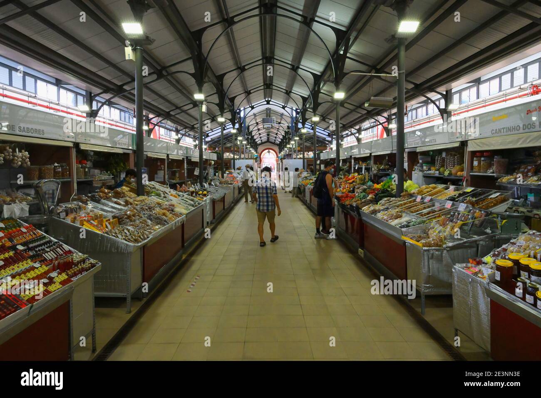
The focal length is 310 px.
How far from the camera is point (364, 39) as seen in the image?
9.70m

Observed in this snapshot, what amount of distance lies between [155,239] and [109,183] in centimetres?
354

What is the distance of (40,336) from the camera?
2018 millimetres

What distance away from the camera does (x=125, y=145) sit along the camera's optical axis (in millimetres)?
6555

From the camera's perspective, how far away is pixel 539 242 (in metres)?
2.62

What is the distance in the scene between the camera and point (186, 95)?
1609cm

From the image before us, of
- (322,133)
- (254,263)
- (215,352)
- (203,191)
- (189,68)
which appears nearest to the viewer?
(215,352)

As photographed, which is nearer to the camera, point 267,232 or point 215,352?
point 215,352

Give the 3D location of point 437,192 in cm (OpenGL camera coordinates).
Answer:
(291, 11, -546)

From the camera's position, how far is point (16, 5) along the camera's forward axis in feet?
19.9

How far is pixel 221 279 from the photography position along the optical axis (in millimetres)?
4699

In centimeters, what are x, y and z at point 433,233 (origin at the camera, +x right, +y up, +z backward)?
(193, -41, -368)

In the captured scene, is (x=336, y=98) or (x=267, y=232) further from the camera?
(x=336, y=98)

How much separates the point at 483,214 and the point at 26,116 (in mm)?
5571

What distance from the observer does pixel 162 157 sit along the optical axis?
9.12m

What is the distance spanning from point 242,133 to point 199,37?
18140 millimetres

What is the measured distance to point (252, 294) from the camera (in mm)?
4094

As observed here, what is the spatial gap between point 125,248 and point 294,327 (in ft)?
6.57

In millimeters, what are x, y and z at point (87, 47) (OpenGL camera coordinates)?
(-5086, 4197, -8672)

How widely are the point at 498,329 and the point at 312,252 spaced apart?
3.96 meters

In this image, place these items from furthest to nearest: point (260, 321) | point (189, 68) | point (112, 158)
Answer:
point (189, 68)
point (112, 158)
point (260, 321)

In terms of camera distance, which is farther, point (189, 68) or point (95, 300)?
point (189, 68)
